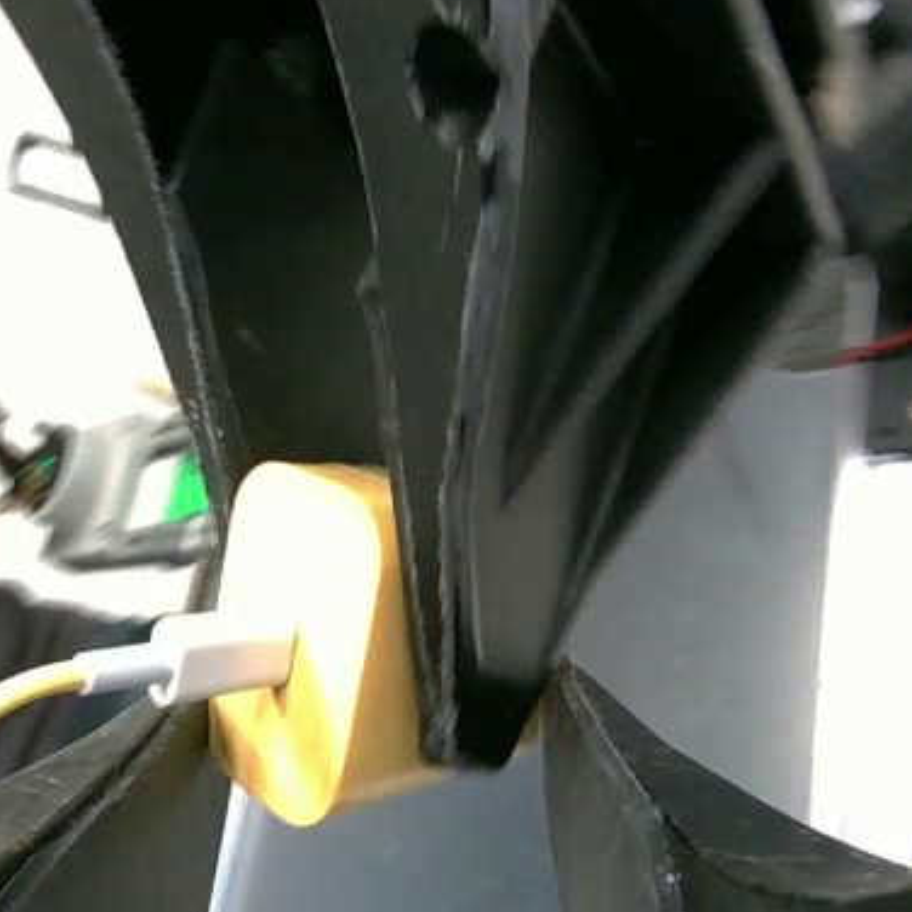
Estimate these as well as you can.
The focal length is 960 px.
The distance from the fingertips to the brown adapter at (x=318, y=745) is 3.9 cm.
